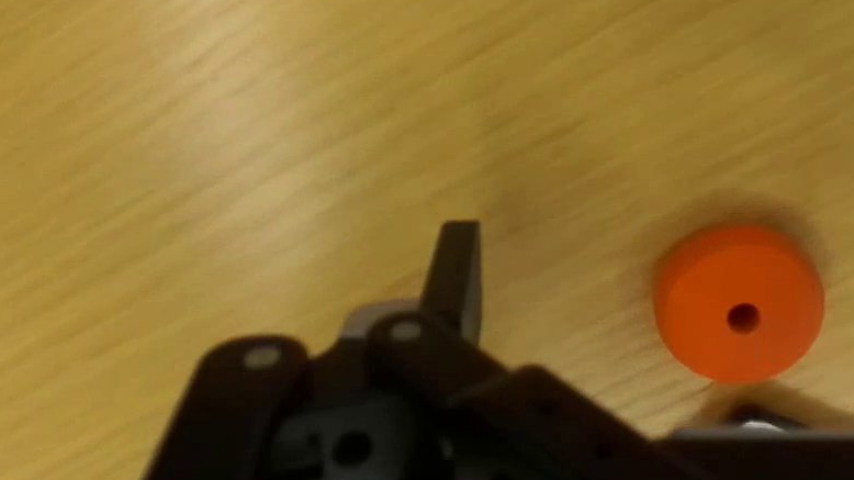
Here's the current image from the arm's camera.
1. Quick check: width of the orange disc?
3.7 centimetres
2. I want to know how far the table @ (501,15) is from the camera.
16.5 centimetres
3. What distance is the orange disc from the camera at?
17.3 centimetres
